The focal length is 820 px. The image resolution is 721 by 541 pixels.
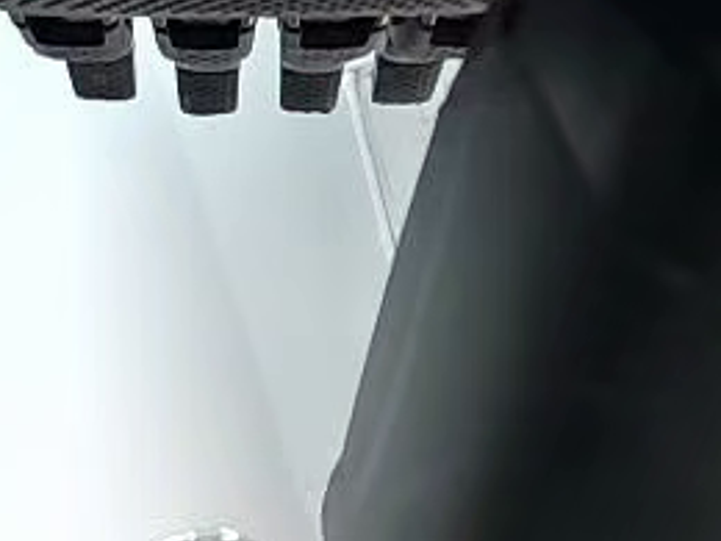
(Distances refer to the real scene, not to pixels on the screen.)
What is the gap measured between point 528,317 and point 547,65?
0.052ft

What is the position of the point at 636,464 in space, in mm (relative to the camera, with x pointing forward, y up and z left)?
(56, -12, -17)

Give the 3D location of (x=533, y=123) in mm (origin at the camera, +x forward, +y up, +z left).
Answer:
(54, 9, -11)

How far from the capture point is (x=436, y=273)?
2.38 inches

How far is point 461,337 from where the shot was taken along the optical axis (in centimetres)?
5.8

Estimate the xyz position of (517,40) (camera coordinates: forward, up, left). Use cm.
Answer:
(5.5, 1.5, -1.0)

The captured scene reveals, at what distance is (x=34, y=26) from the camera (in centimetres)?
11.3

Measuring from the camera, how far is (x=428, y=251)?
62mm

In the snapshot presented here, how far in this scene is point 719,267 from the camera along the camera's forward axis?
5.2 cm

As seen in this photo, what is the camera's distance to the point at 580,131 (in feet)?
0.173

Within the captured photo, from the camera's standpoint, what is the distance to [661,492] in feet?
0.184

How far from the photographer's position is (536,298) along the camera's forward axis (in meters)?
0.055

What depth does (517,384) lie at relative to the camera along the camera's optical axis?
0.184 ft
